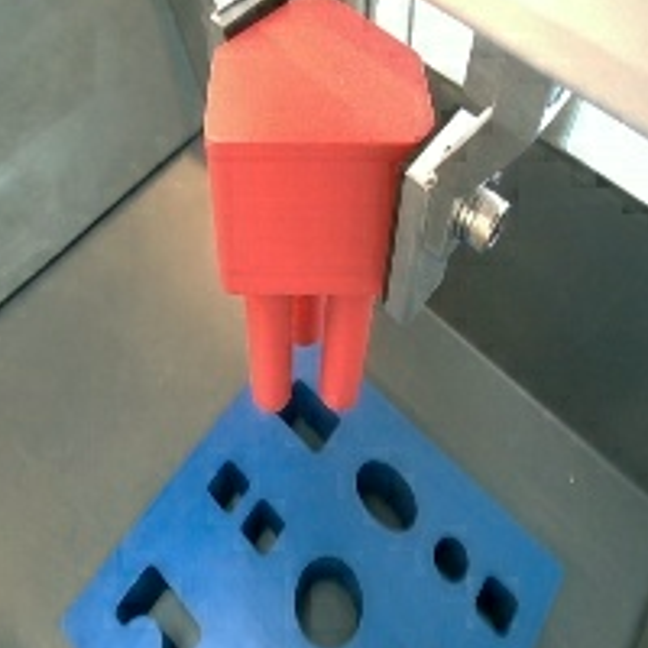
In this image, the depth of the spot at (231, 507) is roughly 15.0 inches.
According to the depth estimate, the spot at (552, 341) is 15.7 inches from the camera.
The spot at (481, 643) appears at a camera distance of 12.3 inches.
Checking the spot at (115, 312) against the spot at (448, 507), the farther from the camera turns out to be the spot at (115, 312).
